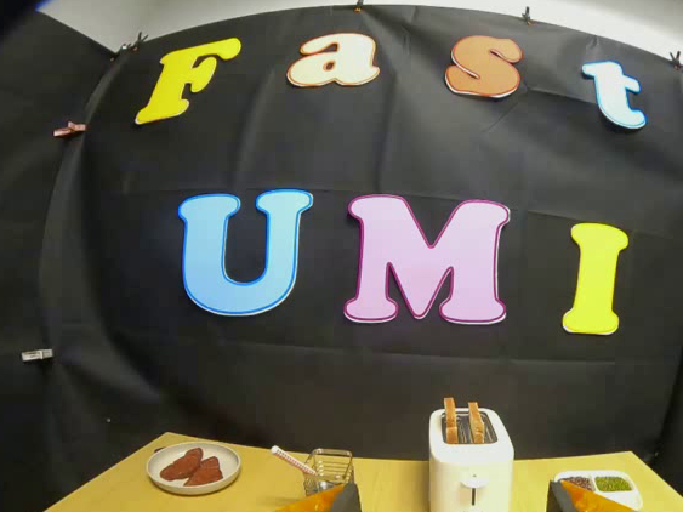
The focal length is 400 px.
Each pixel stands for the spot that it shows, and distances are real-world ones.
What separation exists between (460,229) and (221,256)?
0.551 metres

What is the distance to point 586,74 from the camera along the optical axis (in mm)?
822

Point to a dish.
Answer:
(598, 483)

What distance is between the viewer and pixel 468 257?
0.820m

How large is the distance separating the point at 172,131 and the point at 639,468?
4.795ft

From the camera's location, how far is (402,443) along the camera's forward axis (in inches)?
31.32

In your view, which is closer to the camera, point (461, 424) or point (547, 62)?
point (461, 424)

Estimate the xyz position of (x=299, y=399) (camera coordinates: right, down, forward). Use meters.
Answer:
(-0.111, 0.364, 0.854)

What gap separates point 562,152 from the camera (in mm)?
813

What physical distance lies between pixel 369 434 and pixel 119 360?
2.423 feet

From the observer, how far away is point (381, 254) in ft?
2.798

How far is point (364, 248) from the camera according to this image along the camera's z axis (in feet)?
2.827

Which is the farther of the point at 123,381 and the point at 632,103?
the point at 123,381

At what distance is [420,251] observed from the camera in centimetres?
83.9

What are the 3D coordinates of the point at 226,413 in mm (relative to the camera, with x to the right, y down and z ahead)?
(-310, 417, 893)

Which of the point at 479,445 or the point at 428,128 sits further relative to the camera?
the point at 428,128

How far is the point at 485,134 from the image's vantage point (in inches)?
33.30

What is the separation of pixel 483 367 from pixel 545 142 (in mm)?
622

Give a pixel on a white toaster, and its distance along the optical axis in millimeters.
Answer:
[470, 471], 437 millimeters

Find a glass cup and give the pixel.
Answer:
(330, 468)
